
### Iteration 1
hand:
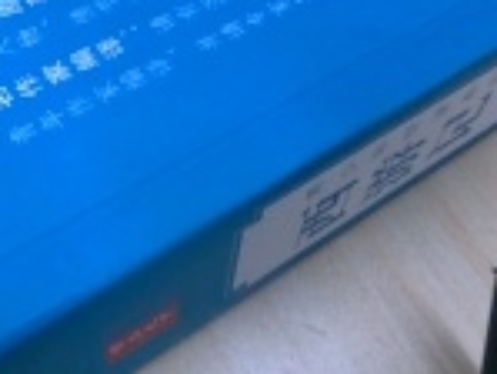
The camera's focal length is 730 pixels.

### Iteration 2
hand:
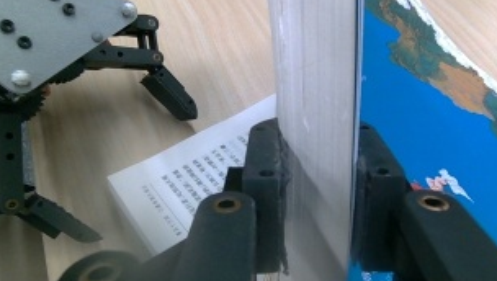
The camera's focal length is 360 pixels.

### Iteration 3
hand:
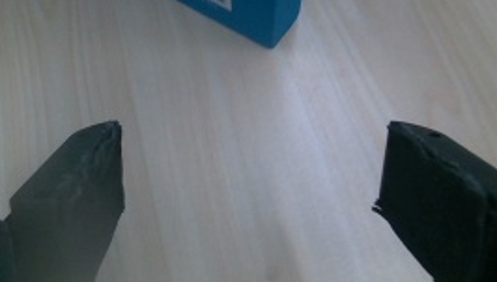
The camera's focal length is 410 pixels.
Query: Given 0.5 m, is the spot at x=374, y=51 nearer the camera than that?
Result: Yes
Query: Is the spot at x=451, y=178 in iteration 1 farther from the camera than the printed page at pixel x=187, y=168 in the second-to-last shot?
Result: No
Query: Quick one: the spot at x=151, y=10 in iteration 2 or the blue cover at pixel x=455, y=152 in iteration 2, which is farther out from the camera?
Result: spot at x=151, y=10 in iteration 2
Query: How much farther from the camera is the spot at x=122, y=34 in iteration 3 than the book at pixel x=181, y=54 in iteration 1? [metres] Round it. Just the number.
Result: 0.12
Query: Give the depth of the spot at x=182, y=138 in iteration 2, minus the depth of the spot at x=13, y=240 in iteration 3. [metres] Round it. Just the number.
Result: 0.19
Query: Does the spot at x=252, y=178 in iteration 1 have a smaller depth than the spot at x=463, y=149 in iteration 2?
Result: Yes
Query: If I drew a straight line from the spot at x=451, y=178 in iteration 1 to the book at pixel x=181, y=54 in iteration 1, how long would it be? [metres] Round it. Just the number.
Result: 0.06
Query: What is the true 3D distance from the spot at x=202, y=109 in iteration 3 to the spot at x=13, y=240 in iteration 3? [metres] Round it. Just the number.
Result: 0.14
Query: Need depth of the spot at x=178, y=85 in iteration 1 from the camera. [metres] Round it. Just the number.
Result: 0.09
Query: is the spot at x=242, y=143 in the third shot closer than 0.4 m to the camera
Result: Yes
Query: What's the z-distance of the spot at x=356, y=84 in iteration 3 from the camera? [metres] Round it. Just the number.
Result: 0.21
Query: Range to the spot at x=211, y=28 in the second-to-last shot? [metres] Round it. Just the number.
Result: 0.31
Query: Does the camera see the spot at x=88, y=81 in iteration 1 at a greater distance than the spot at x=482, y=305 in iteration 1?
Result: No
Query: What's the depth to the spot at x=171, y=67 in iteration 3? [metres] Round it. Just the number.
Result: 0.21
